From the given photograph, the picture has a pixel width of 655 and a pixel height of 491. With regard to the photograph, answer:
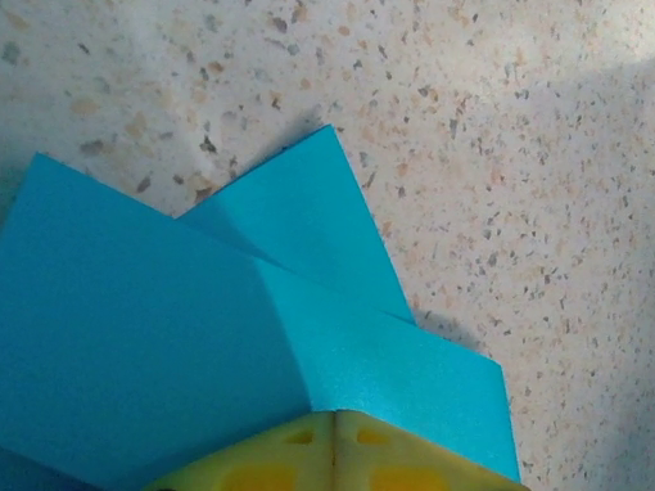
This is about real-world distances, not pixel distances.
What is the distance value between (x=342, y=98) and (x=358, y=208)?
0.021 meters

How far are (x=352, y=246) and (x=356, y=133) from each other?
22 mm

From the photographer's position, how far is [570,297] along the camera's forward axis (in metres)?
0.155

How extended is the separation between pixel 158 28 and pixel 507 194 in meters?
0.093

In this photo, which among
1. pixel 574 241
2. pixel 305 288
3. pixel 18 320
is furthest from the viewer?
pixel 574 241

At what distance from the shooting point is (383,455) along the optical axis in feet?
0.238

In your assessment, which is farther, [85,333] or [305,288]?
[305,288]

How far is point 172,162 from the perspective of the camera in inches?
2.91

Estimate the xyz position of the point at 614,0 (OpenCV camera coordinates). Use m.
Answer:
(0.094, -0.080, 0.163)

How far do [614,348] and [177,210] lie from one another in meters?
0.169

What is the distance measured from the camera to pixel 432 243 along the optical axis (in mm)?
112

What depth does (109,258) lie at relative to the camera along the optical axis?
6.8cm

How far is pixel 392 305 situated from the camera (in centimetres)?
10.2

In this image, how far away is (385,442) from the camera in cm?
7.7

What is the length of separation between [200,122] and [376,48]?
0.042 metres

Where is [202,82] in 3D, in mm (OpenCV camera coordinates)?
(-19, -25, 76)

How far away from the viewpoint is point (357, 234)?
0.312 feet

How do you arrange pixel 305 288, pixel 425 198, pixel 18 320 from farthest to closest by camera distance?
pixel 425 198 > pixel 305 288 > pixel 18 320

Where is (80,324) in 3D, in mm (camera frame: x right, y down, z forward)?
(-33, 11, 66)

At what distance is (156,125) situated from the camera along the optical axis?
72mm

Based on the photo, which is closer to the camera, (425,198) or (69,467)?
(69,467)

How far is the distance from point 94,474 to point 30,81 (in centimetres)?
5.2

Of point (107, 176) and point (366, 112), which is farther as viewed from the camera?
point (366, 112)
